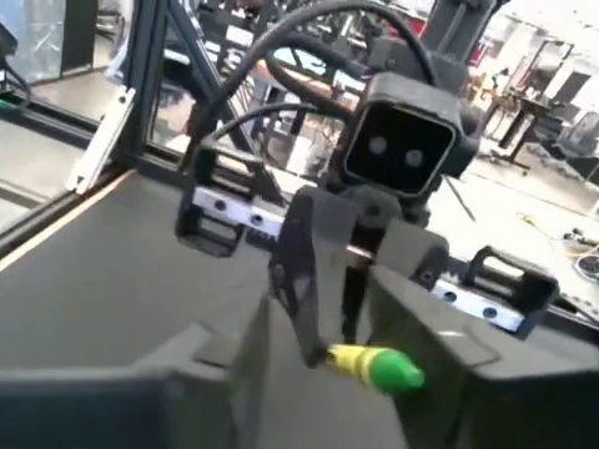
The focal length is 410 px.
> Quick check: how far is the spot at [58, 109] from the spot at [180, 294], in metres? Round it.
approx. 0.40 metres
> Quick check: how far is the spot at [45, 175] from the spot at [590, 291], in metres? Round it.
approx. 3.44 metres
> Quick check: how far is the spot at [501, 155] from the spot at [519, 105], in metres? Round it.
approx. 0.58 metres
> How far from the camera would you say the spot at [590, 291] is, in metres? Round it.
approx. 2.93 metres
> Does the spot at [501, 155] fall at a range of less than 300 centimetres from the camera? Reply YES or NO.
NO
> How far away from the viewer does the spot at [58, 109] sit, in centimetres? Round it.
approx. 58 centimetres
